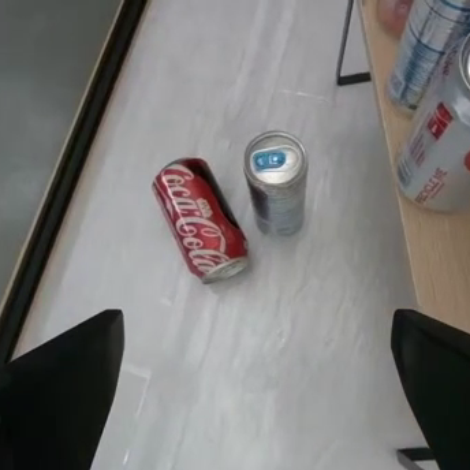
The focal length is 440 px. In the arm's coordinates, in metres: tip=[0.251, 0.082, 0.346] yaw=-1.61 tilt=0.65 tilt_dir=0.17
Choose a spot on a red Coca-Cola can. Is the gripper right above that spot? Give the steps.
Red Coca-Cola can: pixel (198, 223)
Going straight down, the gripper lands at: (280, 366)
Gap right in the image ≈ -0.071 m
Gap up in the image ≈ 0.131 m
Image right, in the arm's axes = (cos(yaw), sin(yaw)) = (cos(-1.61), sin(-1.61)) = (-0.039, -0.999)
Image up, in the arm's axes = (-sin(yaw), cos(yaw)) = (0.999, -0.039)
Move = gap right * image right + gap up * image up = -0.071 * (-0.039, -0.999) + 0.131 * (0.999, -0.039) = (0.134, 0.066) m
Goal = tip + move = (0.251, 0.082) + (0.134, 0.066) = (0.385, 0.148) m
Distance to move = sqrt(0.134^2 + 0.066^2) = 0.149 m
Lined up (within 0.02 m)? 0.149 >= 0.02, so no
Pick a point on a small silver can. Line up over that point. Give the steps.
Small silver can: pixel (276, 183)
Going straight down, the gripper lands at: (280, 366)
Gap right in the image ≈ 0.006 m
Gap up in the image ≈ 0.137 m
Image right, in the arm's axes = (cos(yaw), sin(yaw)) = (cos(-1.61), sin(-1.61)) = (-0.039, -0.999)
Image up, in the arm's axes = (-sin(yaw), cos(yaw)) = (0.999, -0.039)
Move = gap right * image right + gap up * image up = 0.006 * (-0.039, -0.999) + 0.137 * (0.999, -0.039) = (0.137, -0.011) m
Goal = tip + move = (0.251, 0.082) + (0.137, -0.011) = (0.388, 0.071) m
Distance to move = sqrt(0.137^2 + (-0.011)^2) = 0.137 m
Lined up before moving (within 0.02 m)? 0.137 >= 0.02, so no
